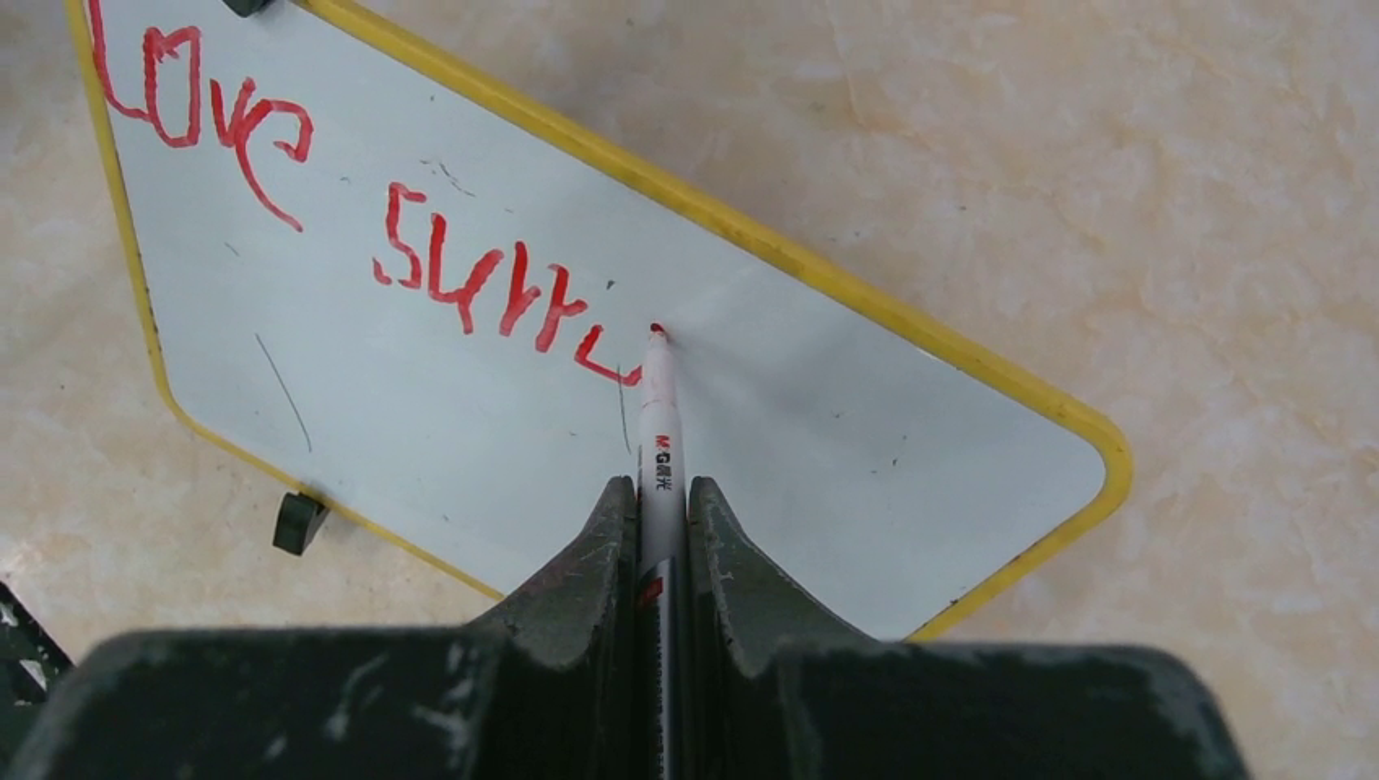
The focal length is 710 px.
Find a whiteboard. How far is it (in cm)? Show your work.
Pixel: (408, 275)
Edge pixels: (98, 123), (973, 597)
Span in pixels = √((973 − 98)² + (597 − 123)²) = 995 px
True span ≈ 29.2 cm
Distance from the camera = focal length × true span ÷ span in pixels = 710 × 29.2 ÷ 995 = 20.8 cm
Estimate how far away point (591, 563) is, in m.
0.095
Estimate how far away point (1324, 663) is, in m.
0.341
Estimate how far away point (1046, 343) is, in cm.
34.4
